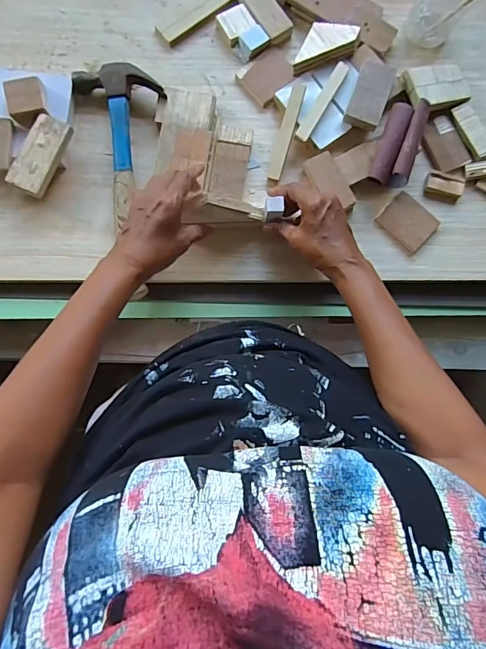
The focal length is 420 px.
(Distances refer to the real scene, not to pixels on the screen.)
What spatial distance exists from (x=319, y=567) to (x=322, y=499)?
2.7 cm

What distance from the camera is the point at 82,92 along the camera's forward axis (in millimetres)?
511

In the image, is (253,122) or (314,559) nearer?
(314,559)

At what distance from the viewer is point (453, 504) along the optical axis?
0.607 feet

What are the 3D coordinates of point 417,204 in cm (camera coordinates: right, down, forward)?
(21.4, -14.7, 50.6)

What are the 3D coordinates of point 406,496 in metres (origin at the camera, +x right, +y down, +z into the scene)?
(0.072, 0.075, 0.188)

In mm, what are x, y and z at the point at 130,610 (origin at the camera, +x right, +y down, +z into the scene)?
(-41, 104, 160)

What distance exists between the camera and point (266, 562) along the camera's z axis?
17.4 centimetres

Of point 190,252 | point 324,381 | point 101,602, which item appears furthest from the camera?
point 190,252

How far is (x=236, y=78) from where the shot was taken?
1.715 ft

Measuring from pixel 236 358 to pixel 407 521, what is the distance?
0.161 metres

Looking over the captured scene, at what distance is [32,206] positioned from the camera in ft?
1.643

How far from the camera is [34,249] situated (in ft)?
1.640

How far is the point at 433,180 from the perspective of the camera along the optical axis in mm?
508

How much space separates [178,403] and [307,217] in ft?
0.800

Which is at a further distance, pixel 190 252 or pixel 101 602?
pixel 190 252

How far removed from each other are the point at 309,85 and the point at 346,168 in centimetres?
11.2

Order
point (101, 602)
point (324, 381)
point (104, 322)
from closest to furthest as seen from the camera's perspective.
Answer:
point (101, 602)
point (324, 381)
point (104, 322)

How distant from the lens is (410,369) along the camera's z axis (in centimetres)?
36.9

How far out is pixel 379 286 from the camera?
16.37 inches

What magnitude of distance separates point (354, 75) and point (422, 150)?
0.125m

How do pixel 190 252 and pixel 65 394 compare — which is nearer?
pixel 65 394

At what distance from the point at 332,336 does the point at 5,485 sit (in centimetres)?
39.2
